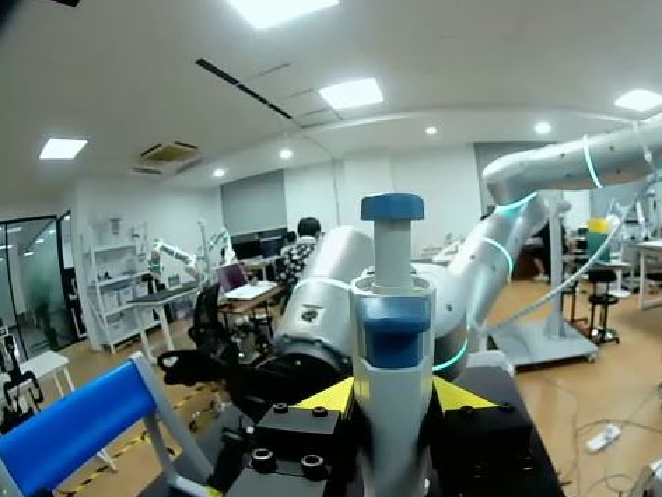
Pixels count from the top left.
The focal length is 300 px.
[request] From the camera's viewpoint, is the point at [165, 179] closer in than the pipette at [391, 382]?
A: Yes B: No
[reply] B
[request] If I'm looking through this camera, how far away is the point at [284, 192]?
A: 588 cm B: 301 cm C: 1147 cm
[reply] A
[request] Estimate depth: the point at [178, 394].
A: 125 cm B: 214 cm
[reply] B
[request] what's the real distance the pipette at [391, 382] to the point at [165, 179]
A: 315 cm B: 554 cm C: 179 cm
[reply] B
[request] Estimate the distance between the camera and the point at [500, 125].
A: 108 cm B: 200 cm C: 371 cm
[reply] C
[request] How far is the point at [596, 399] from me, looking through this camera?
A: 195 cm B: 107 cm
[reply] B
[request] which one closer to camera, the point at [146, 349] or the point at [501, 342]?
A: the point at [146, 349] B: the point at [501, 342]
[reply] B
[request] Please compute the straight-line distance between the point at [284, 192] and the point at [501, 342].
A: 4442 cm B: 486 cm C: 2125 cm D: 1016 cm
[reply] B
